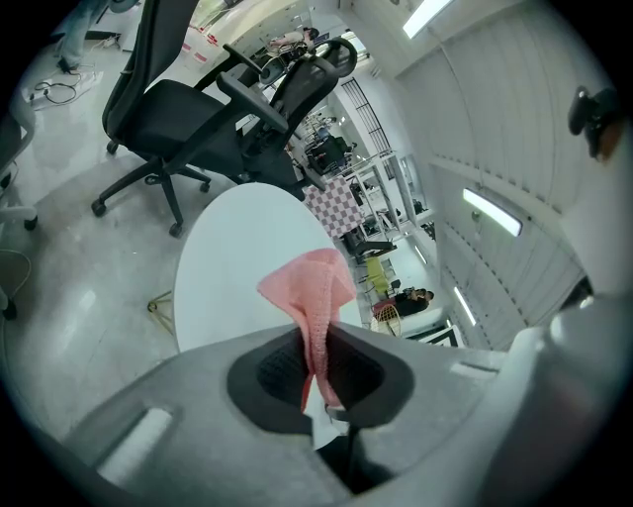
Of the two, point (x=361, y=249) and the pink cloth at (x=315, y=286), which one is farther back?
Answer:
It's point (x=361, y=249).
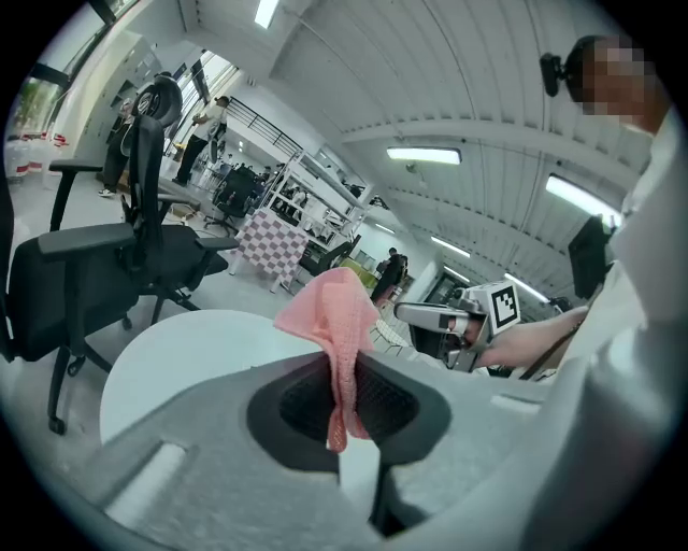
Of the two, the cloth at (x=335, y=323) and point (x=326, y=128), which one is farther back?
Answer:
It's point (x=326, y=128).
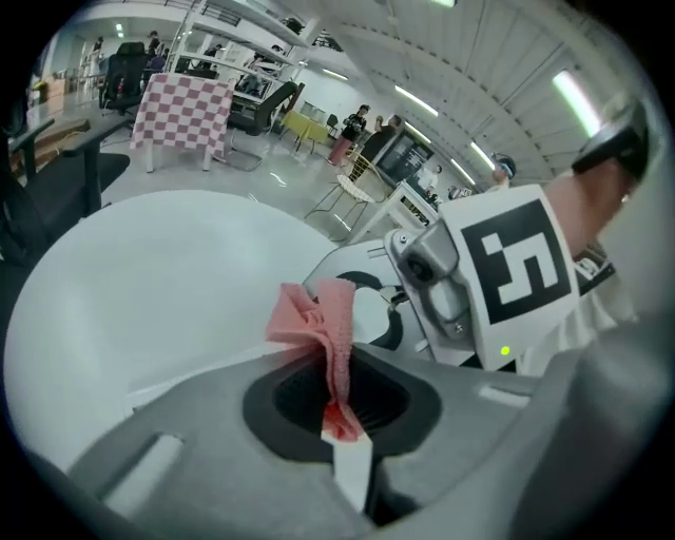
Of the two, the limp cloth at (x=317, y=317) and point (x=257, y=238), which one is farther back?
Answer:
It's point (x=257, y=238).
